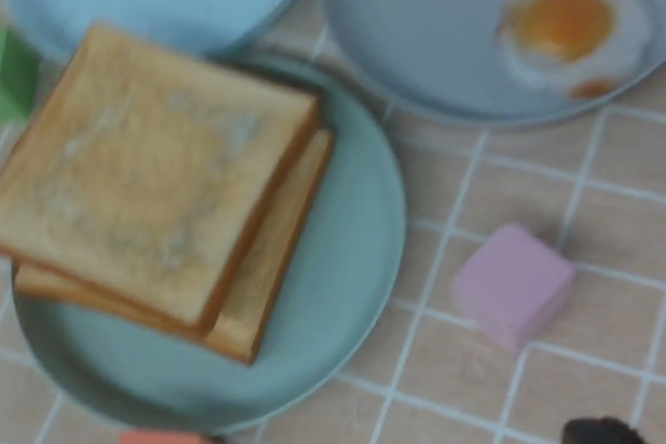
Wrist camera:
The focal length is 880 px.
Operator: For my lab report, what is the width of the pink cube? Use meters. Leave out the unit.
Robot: 0.04
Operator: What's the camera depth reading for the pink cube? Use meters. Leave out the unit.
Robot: 0.35
